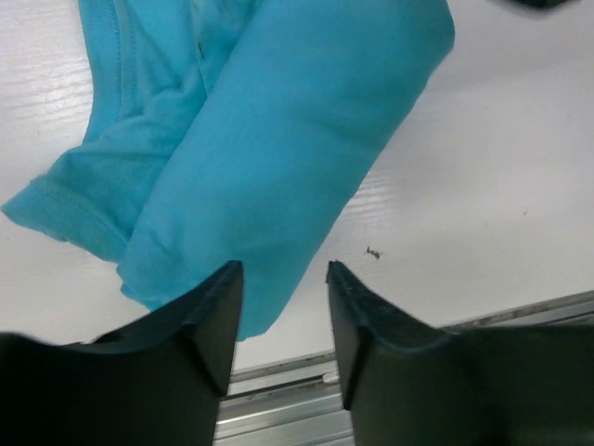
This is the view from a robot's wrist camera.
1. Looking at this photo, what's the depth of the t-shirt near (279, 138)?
The t-shirt near (279, 138) sits 18.2 cm from the camera.
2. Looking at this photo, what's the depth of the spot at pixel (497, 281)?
The spot at pixel (497, 281) sits 27.5 cm from the camera.
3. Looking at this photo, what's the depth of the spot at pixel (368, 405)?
The spot at pixel (368, 405) sits 6.2 cm from the camera.
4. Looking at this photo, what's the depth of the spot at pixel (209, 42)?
The spot at pixel (209, 42) sits 17.9 cm from the camera.
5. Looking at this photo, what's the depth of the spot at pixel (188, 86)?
The spot at pixel (188, 86) sits 18.9 cm from the camera.
